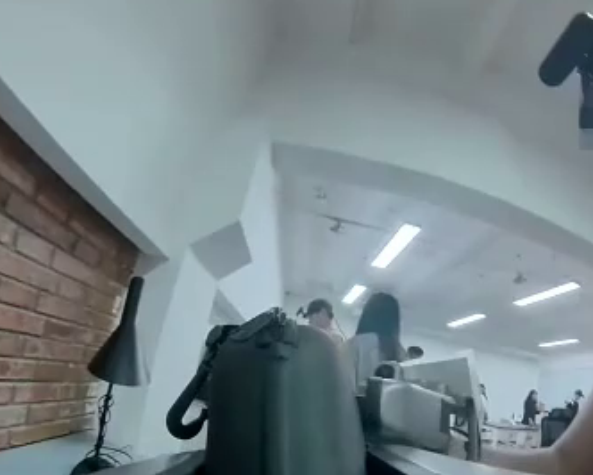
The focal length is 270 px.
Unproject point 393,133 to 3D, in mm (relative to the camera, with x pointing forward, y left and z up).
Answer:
(1419, -505, 569)

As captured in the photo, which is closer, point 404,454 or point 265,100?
point 404,454

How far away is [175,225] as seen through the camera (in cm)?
99.3

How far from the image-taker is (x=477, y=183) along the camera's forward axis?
1.294 metres

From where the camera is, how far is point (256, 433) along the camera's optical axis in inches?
2.82

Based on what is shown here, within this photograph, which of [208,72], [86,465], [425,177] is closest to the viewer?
[86,465]

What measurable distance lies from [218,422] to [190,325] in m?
1.103

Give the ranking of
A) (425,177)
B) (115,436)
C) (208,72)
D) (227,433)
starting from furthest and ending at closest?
1. (425,177)
2. (208,72)
3. (115,436)
4. (227,433)

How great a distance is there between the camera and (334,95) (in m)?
1.550

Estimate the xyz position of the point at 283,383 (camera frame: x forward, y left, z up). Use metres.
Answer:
(0.082, 0.005, -0.049)

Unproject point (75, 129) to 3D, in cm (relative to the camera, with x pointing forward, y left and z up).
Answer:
(48.5, 45.2, 25.7)

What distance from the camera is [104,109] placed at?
0.561 metres

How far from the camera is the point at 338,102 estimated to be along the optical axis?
1.518 metres

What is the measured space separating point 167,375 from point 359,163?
1307 millimetres

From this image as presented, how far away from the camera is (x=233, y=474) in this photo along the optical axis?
6.4 cm

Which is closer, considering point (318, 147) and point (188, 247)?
point (188, 247)

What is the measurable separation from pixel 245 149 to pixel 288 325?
47.86 inches

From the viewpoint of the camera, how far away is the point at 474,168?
4.397ft

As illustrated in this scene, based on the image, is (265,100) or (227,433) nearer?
(227,433)

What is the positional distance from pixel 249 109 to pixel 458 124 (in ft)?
3.891

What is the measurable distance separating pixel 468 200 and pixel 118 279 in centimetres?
166.6

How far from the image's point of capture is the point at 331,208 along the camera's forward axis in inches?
123.70

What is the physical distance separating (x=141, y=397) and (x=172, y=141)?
87.0 cm
